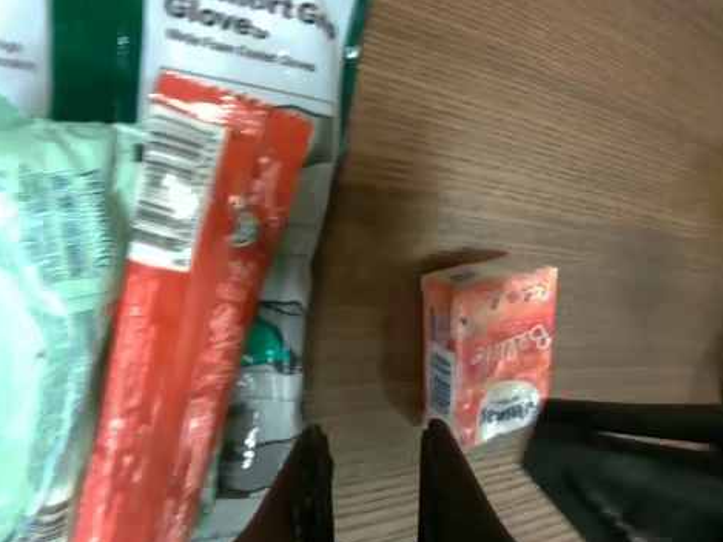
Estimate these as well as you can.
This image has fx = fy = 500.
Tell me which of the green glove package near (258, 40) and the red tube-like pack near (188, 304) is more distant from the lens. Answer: The green glove package
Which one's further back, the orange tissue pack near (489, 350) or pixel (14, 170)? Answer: The orange tissue pack near (489, 350)
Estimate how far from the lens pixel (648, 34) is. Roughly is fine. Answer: 23 cm
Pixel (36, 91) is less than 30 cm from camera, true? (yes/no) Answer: Yes
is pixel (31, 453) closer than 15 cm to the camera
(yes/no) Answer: Yes
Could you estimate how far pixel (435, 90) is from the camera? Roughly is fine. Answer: 19 cm
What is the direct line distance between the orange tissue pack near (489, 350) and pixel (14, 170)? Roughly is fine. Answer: 16 cm
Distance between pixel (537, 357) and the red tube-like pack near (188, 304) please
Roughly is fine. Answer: 15 cm
